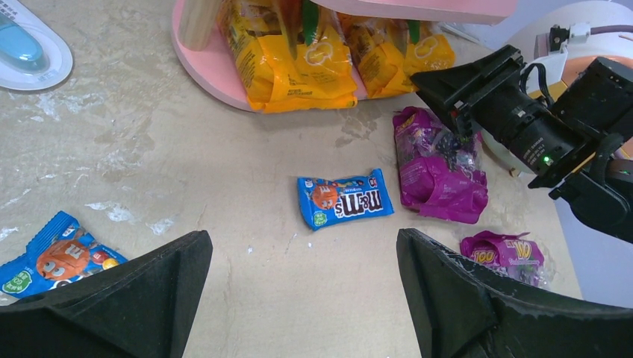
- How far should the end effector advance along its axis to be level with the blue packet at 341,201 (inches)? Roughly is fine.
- 6 in
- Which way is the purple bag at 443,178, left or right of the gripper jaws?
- right
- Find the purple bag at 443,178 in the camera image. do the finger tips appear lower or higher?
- lower
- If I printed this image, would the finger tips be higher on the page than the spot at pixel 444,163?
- no
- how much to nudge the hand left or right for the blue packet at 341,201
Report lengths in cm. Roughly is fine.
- right 3 cm
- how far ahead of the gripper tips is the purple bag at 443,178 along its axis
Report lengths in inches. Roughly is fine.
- 8 in
